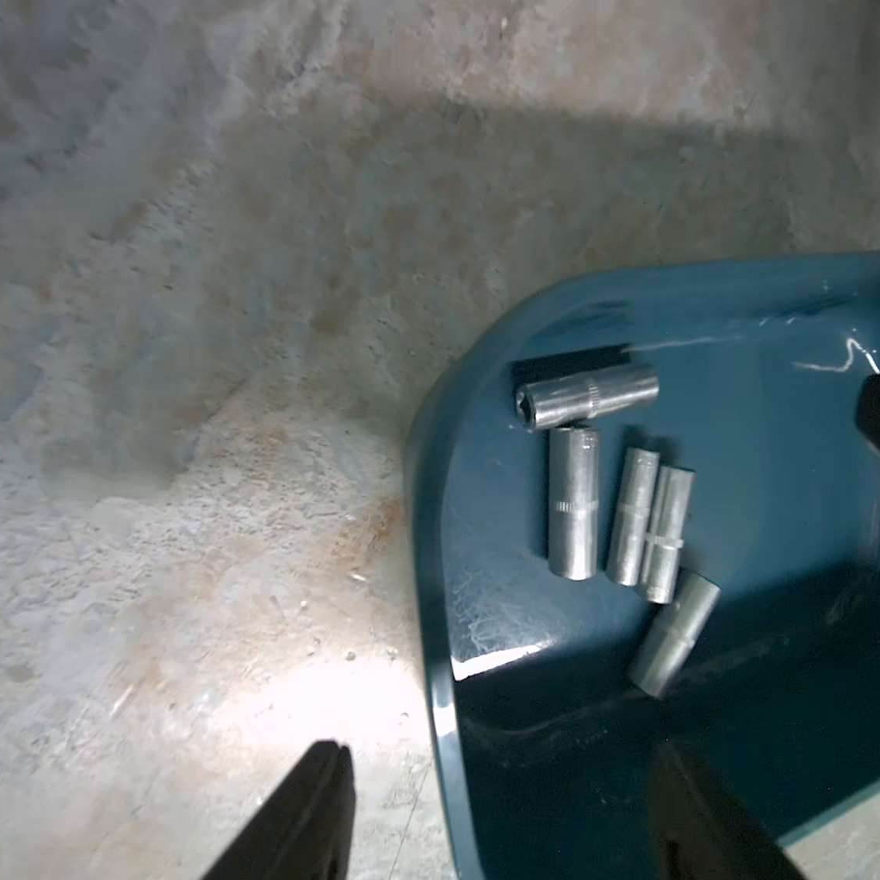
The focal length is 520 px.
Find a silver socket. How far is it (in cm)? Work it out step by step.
Position in the image: (674, 630)
Edge pixels: (642, 690), (703, 577)
Size in pixels = sqrt((703 - 642)**2 + (690 - 577)**2) = 128 px
Physical size ~ 4.7 cm
Depth = focal length * physical size / size in pixels = 520 * 4.7 / 128 = 19.1 cm
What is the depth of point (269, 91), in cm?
13.5
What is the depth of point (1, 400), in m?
0.12
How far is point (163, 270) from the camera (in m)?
0.13
